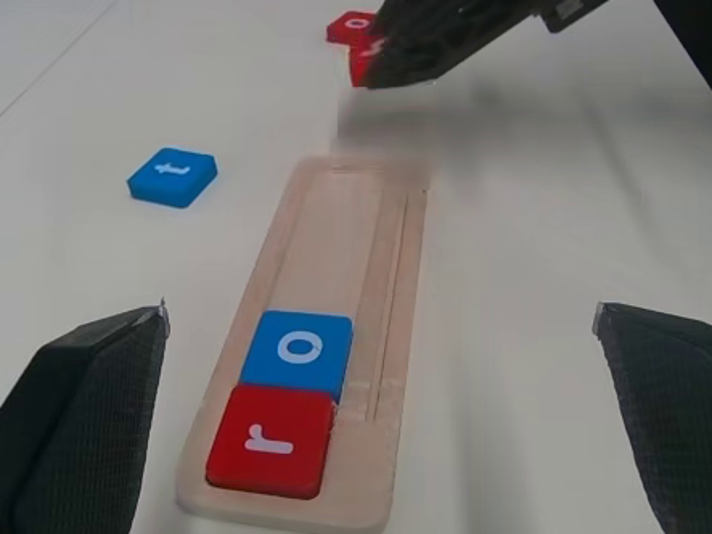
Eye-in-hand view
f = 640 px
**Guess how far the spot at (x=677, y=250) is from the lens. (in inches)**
It's about 10.5 inches away.

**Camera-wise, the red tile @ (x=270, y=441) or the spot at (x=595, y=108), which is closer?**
The red tile @ (x=270, y=441), it seems.

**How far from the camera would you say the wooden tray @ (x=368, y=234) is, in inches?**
It's roughly 11.0 inches from the lens.

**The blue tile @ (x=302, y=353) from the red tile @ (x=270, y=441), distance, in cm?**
Around 3.5 centimetres, point to point.

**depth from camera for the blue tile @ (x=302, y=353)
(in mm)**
The blue tile @ (x=302, y=353) sits about 218 millimetres away.

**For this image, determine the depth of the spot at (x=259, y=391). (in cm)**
It's 20.5 centimetres away.

